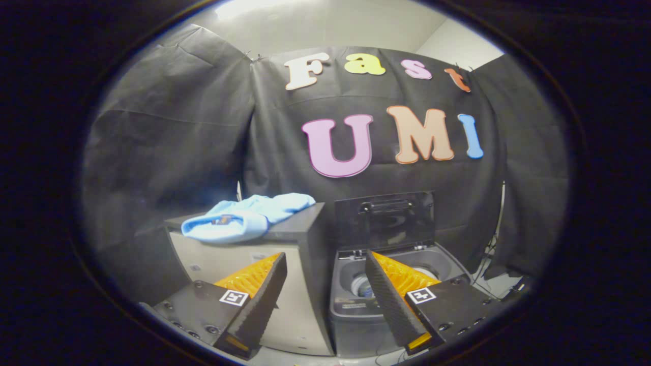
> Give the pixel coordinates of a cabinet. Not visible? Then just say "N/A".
(295, 228)
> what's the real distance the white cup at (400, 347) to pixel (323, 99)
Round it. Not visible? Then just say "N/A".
N/A
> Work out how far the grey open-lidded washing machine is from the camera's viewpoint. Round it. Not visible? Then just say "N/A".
0.28m
